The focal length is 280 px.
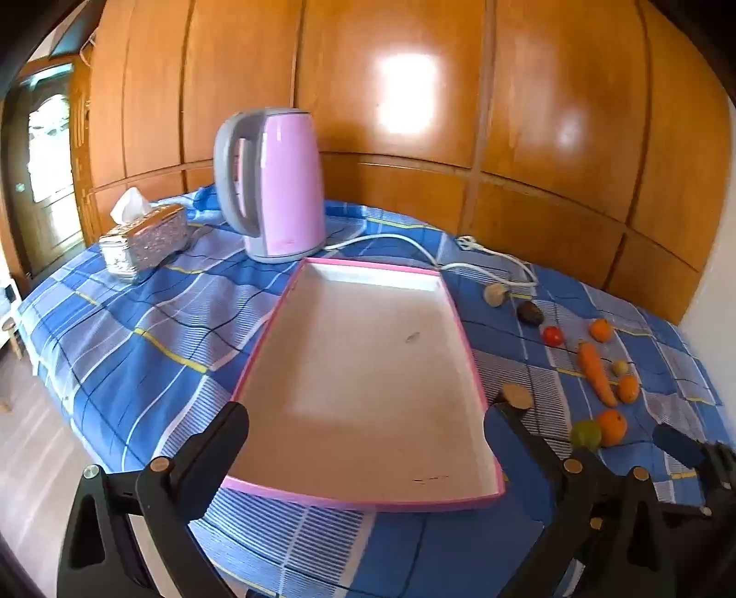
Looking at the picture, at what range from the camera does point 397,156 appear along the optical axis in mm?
491

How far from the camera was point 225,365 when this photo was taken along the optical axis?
9.55 inches

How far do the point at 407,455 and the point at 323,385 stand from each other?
0.093 m

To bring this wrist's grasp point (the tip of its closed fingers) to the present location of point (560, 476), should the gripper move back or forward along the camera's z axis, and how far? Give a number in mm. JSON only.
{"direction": "back", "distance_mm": 73}

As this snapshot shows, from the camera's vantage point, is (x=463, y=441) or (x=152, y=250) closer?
(x=463, y=441)

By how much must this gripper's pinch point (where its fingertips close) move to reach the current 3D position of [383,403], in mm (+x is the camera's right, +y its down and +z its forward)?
(15, 35, 100)

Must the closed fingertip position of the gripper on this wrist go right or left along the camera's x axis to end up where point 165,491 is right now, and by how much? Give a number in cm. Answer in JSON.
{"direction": "left", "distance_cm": 5.3}

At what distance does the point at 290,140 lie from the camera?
1.079 ft

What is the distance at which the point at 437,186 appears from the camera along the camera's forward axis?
0.508 m

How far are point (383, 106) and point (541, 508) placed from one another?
60.6 cm

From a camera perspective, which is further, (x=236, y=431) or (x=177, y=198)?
(x=177, y=198)

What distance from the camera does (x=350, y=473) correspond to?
0.177 m

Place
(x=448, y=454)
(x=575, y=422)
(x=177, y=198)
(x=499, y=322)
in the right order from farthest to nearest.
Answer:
(x=177, y=198) → (x=499, y=322) → (x=575, y=422) → (x=448, y=454)

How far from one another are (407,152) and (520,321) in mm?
380

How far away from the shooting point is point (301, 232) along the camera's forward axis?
0.413 metres

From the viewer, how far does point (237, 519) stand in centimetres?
14.1

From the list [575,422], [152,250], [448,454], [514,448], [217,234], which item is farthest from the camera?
[217,234]

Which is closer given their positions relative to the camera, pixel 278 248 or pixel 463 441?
pixel 463 441

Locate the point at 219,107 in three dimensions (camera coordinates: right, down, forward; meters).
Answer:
(-0.364, -0.533, 0.484)

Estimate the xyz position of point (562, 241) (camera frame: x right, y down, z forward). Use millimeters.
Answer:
(423, -170, 482)

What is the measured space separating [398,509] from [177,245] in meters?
0.567

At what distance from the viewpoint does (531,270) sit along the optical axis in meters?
0.492

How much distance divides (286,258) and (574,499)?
43.7cm

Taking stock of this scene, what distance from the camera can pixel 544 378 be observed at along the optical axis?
0.271 metres

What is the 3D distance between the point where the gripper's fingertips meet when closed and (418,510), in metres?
0.092

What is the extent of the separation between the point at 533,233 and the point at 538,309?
24.4 cm

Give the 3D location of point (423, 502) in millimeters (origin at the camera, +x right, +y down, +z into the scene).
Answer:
(34, 105, 137)
